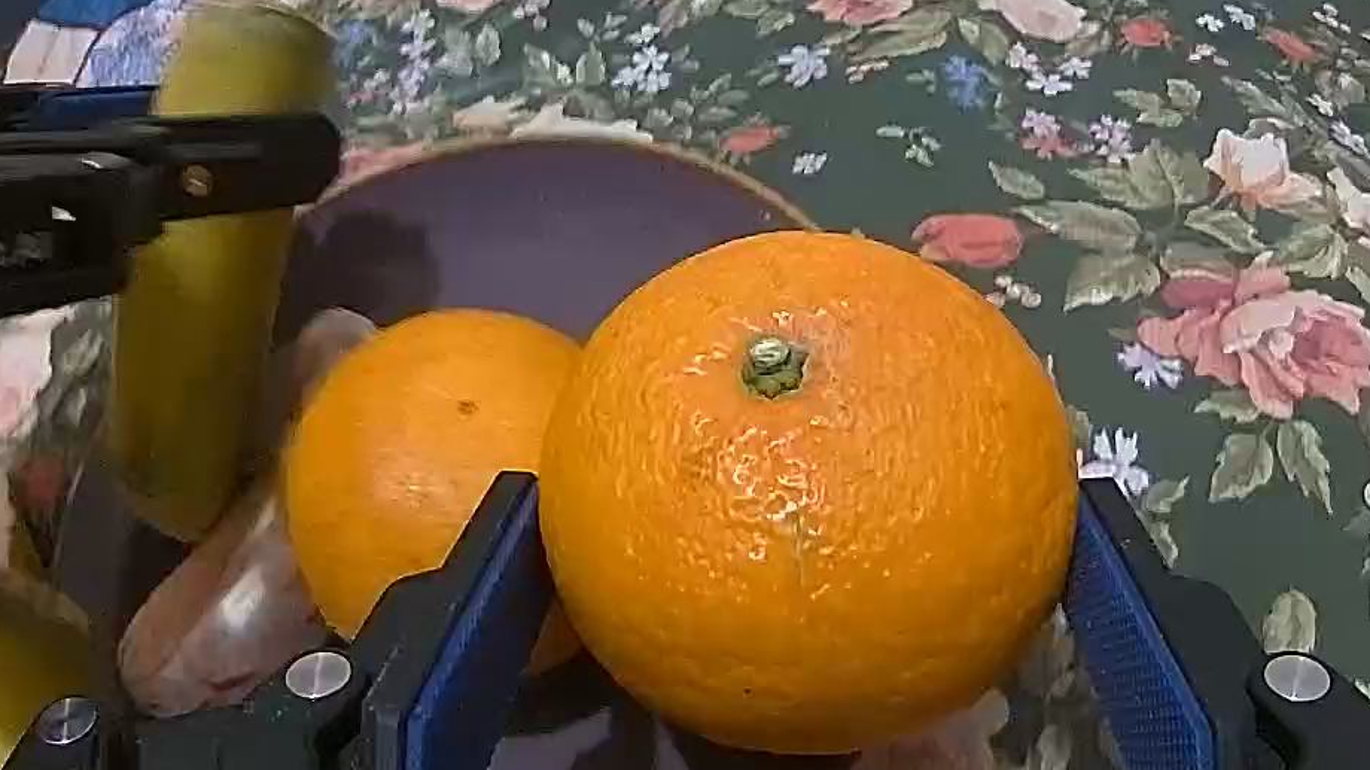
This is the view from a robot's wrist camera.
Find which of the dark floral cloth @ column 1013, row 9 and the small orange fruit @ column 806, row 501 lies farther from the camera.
The dark floral cloth.
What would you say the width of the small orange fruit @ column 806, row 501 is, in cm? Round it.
Around 6 centimetres across.
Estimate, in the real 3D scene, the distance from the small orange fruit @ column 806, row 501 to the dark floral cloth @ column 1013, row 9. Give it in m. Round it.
Roughly 0.28 metres in a straight line.
